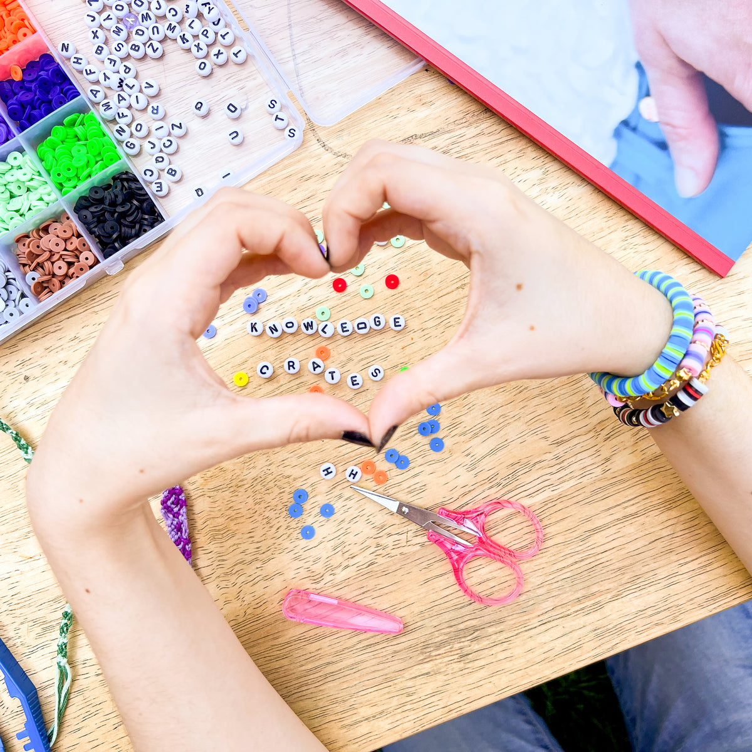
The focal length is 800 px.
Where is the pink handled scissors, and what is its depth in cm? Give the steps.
Pixel: (463, 546)
Opposite edges: (350, 485), (527, 558)
Size in pixels = √((527 - 350)² + (558 - 485)²) = 191 px
Actual size ≈ 8.4 cm
Depth = focal length × actual size / size in pixels = 800 × 8.4 / 191 = 35.2 cm
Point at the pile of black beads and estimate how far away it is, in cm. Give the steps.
Pixel: (117, 212)
Opposite edges: (85, 227), (150, 198)
Size in pixels = √((150 - 85)² + (227 - 198)²) = 71 px
Actual size ≈ 3.4 cm
Depth = focal length × actual size / size in pixels = 800 × 3.4 / 71 = 38.3 cm
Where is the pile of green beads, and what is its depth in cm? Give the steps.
Pixel: (76, 151)
Opposite edges: (49, 175), (102, 128)
Size in pixels = √((102 - 49)² + (175 - 128)²) = 71 px
Actual size ≈ 3.4 cm
Depth = focal length × actual size / size in pixels = 800 × 3.4 / 71 = 38.3 cm
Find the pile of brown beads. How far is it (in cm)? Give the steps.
Pixel: (53, 255)
Opposite edges: (27, 282), (79, 230)
Size in pixels = √((79 - 27)² + (282 - 230)²) = 74 px
Actual size ≈ 3.5 cm
Depth = focal length × actual size / size in pixels = 800 × 3.5 / 74 = 37.8 cm
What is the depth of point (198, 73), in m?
0.388
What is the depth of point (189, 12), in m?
0.385
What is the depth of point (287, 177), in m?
0.381
